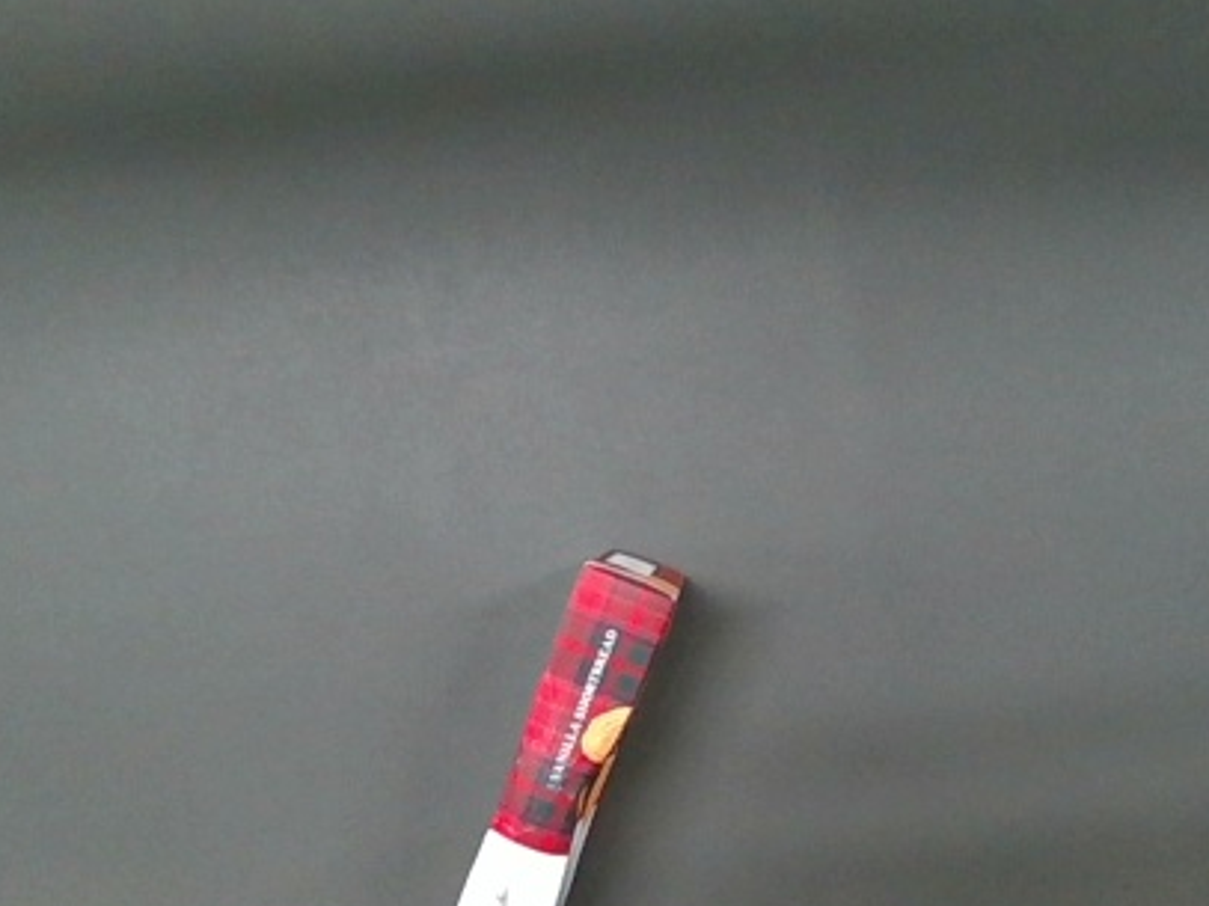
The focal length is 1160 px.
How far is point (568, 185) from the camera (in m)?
0.540
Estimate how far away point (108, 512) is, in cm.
56.5
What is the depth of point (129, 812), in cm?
58.1
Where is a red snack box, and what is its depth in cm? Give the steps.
Location: (625, 595)
Endpoints: (510, 777), (596, 809)
Size in pixels = sqrt((596 - 510)^2 + (809 - 777)^2) = 92 px
Physical size ≈ 4.0 cm
Distance = focal length * physical size / size in pixels = 1160 * 4.0 / 92 = 50.4 cm
